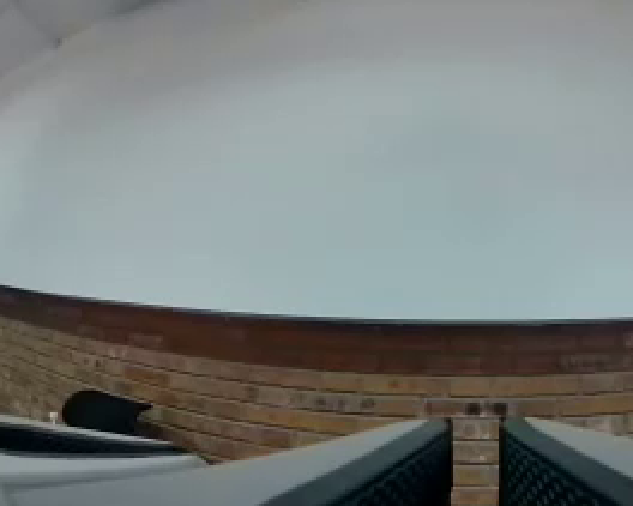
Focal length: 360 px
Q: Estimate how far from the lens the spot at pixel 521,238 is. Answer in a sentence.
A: Relative to the camera, the spot at pixel 521,238 sits at a depth of 31.2 inches.
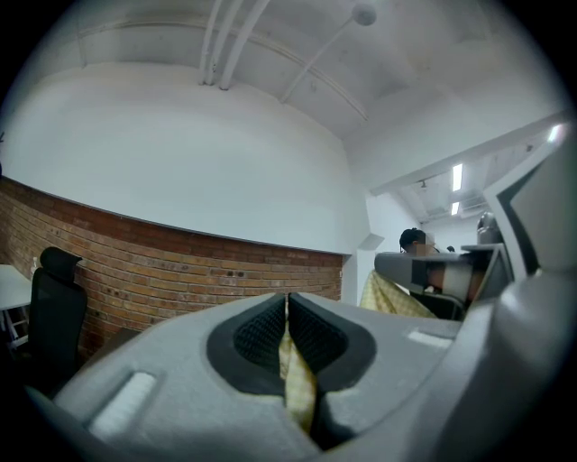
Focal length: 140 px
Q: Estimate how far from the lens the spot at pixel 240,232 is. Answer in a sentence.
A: Relative to the camera, the spot at pixel 240,232 sits at a depth of 31.3 inches.
